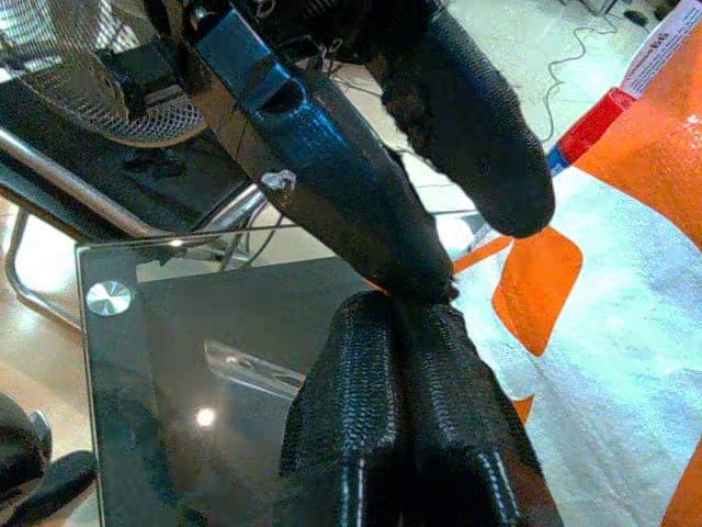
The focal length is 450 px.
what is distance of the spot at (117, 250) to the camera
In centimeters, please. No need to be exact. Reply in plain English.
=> Relative to the camera, the spot at (117, 250) sits at a depth of 35 cm.
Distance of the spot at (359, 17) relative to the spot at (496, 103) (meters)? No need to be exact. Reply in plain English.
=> Taking depth into account, the spot at (496, 103) and the spot at (359, 17) are 0.04 m apart.
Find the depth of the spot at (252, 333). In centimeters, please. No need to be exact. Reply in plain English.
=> From where the picture was taken, the spot at (252, 333) is about 35 cm away.
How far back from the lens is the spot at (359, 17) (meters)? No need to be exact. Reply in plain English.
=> The spot at (359, 17) appears at a camera distance of 0.10 m.
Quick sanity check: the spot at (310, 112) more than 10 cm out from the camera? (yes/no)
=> No
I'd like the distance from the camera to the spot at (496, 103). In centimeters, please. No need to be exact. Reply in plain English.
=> The range from the camera to the spot at (496, 103) is 11 cm.
